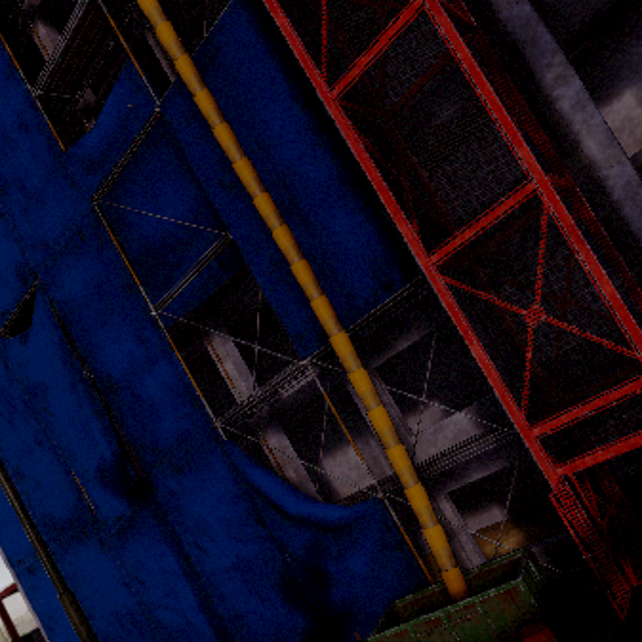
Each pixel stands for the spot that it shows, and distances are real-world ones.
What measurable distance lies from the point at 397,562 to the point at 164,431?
867 centimetres

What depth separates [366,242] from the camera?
14.7 metres

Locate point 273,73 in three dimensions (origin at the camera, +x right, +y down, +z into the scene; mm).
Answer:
(-1162, -5659, 15535)

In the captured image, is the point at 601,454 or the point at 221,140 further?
the point at 221,140

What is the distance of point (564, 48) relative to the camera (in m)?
16.9

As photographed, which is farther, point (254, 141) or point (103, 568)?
point (103, 568)

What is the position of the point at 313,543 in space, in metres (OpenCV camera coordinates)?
(-0.24, 6.35, 16.46)

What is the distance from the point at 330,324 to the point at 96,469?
38.4 ft

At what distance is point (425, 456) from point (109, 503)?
11.6m

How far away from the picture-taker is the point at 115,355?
65.9ft

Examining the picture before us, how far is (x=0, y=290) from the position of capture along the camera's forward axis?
23.2m

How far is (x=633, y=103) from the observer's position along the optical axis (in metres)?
16.8

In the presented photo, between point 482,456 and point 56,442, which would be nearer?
point 482,456

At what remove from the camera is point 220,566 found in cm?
1881

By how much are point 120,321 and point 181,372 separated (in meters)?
2.91

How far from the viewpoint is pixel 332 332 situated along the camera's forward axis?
48.2ft

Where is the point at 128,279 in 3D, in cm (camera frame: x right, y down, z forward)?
(-599, -116, 1924)

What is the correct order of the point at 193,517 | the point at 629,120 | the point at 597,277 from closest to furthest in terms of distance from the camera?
the point at 597,277 < the point at 629,120 < the point at 193,517

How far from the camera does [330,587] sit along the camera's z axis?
645 inches

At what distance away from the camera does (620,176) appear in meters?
13.3

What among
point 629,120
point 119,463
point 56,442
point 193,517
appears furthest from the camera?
point 56,442

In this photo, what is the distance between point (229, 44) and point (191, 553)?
49.0 ft

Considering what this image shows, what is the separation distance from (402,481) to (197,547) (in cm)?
913
